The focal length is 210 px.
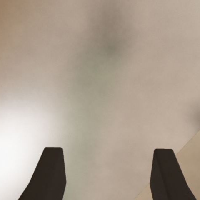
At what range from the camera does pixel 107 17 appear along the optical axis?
7.30 inches

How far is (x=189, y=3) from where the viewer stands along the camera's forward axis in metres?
0.178

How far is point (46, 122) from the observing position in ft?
0.755

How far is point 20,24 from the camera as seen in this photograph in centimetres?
19.1

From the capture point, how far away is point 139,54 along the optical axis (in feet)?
0.645

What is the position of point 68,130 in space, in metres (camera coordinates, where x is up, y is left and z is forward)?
(-0.034, 0.035, 0.233)

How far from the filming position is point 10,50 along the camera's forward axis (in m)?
0.201

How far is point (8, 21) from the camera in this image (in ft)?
0.626

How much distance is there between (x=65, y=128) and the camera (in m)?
0.232

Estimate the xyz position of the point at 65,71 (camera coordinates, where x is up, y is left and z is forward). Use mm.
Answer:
(28, 34, 207)

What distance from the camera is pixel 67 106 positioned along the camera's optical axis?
0.222m
